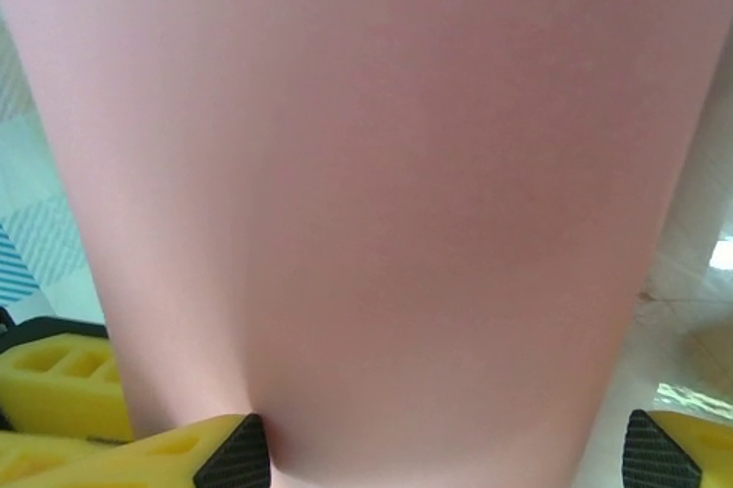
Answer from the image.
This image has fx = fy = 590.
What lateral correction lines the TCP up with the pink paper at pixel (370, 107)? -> 0.010 m to the left
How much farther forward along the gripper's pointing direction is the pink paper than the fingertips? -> approx. 0.009 m
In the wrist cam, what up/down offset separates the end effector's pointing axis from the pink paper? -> 0.051 m up
